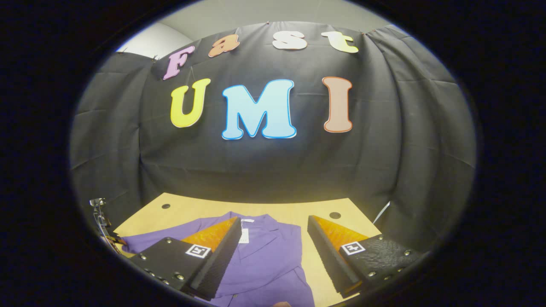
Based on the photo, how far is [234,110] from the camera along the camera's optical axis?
560 millimetres

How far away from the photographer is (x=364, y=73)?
1.569 feet

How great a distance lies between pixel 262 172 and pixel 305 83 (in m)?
0.509

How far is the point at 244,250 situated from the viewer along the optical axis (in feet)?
1.063

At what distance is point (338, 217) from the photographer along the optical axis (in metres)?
0.486

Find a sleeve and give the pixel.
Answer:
(136, 243)

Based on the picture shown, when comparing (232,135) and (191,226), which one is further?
(232,135)

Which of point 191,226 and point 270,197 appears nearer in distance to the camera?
point 191,226

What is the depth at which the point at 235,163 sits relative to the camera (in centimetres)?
61.7

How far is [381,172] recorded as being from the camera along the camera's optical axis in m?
0.546

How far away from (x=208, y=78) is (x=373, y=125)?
88.6cm

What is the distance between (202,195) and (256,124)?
0.531 m

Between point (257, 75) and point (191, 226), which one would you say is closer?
point (191, 226)

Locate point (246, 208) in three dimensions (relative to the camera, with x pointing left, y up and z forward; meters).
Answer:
(0.129, -0.273, 0.588)

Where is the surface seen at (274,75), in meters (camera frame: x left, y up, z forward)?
(-0.002, 0.425, 0.524)

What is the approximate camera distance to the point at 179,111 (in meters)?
0.567

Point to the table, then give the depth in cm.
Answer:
(298, 213), 54.9 cm

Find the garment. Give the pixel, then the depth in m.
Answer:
(264, 260), 0.283 m

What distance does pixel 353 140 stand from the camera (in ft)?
1.919

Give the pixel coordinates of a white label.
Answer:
(244, 234)

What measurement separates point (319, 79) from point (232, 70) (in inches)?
16.83
